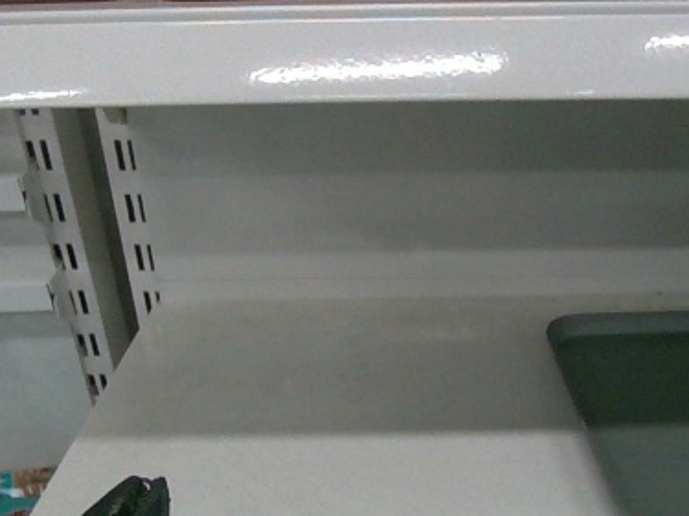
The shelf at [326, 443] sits 512 mm from the camera.
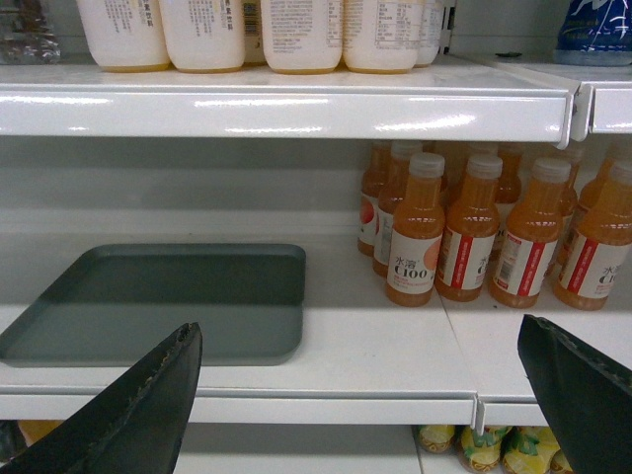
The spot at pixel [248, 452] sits 650 mm from the camera.
